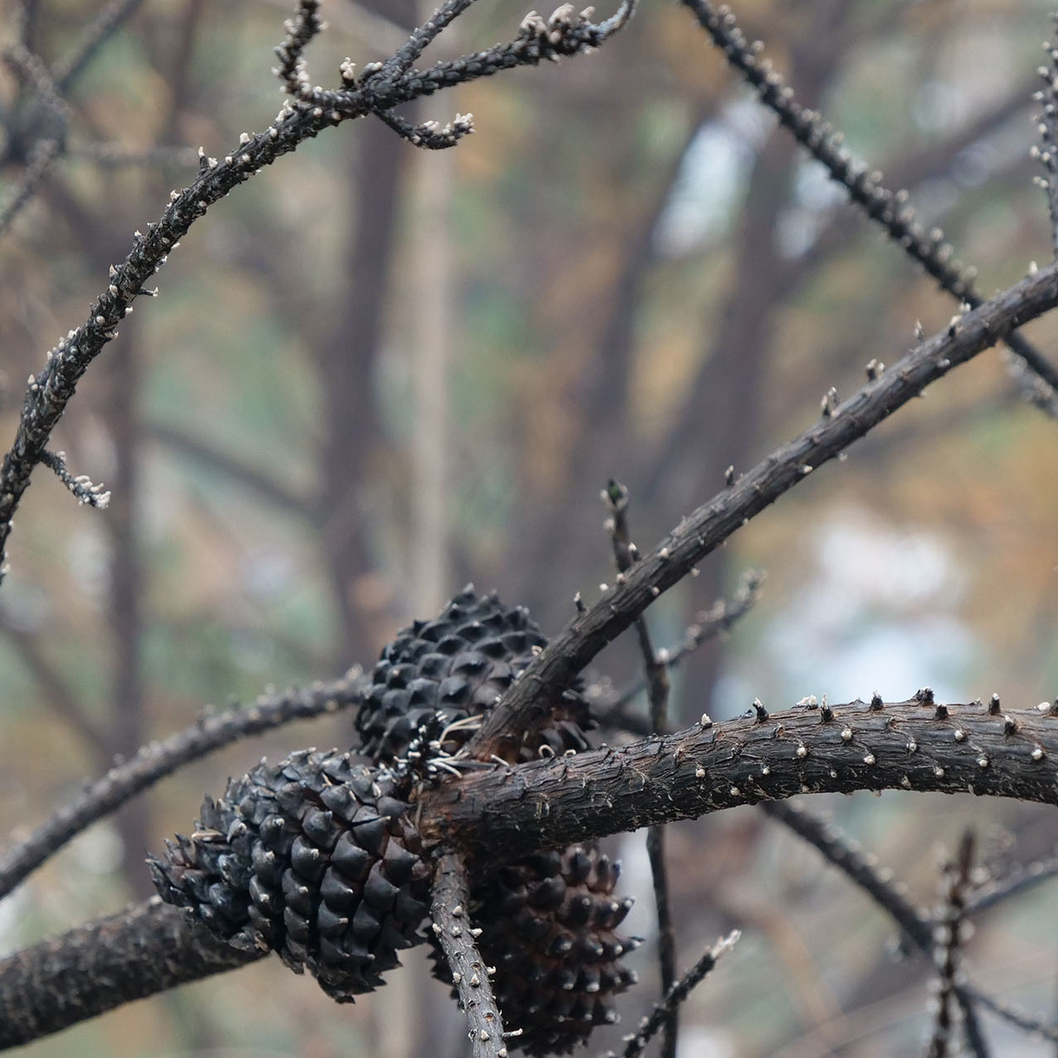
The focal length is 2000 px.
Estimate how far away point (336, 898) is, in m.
0.419
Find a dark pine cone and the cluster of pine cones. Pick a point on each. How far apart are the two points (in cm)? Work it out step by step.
Dark pine cone: pixel (307, 868), depth ≈ 42.2 cm
Cluster of pine cones: pixel (369, 861), depth ≈ 42.0 cm
Difference in the image plane ≈ 1.3 cm
Depth difference = 42.2 − 42.0 = 0.2 cm
Straight-line distance = √(difference in the image plane² + depth difference²) = √(1.3² + 0.2²) = 1.3 cm
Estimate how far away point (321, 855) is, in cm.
42.2
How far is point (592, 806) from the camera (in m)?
0.415
